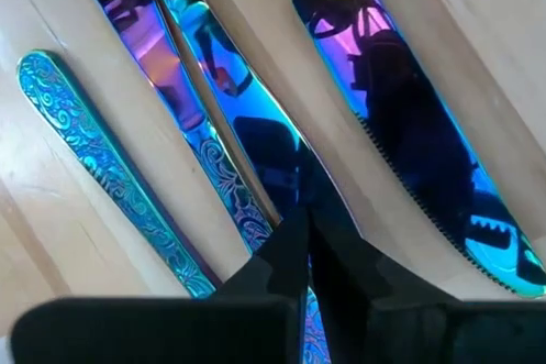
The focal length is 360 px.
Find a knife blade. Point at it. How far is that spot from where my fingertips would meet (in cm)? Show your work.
Where the fingertips would meet: pixel (311, 225), depth: about 10.9 cm
Knife blade: pixel (392, 98), depth: about 8.7 cm
Ahead = object depth - fingertip depth = 8.7 - 10.9 = -2.2 cm
Right of the fingertips: about 1.8 cm
Down from the fingertips: about -3.5 cm
Total distance = sqrt(ahead^2 + right^2 + down^2) = sqrt((-2.2)^2 + 1.8^2 + (-3.5)^2) = 4.5 cm
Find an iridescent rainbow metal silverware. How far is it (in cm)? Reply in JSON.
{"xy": [51, 88], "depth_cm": 11.5}
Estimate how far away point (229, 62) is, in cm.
9.8
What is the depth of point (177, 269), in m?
0.116
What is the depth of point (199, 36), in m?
0.098
